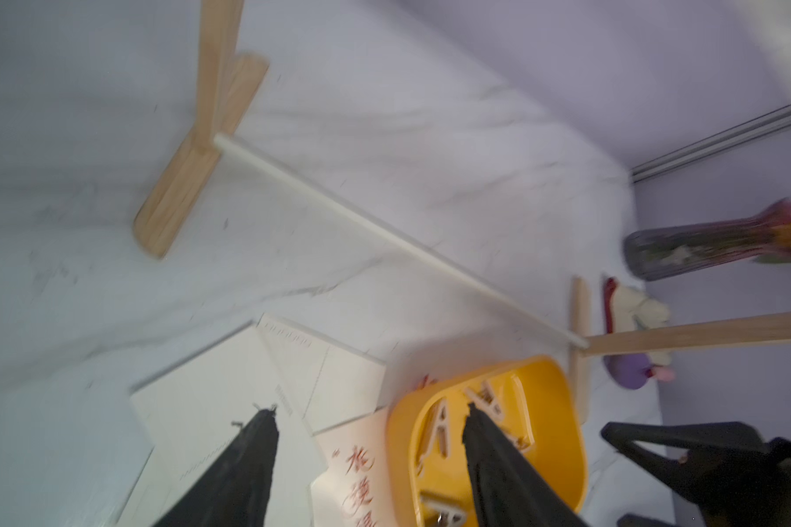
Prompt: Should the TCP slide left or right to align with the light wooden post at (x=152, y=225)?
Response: left

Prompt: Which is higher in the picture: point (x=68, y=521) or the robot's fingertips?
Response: the robot's fingertips

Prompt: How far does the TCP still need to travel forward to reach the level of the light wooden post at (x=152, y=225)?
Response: 169 millimetres

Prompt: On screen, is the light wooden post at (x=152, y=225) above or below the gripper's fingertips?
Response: above

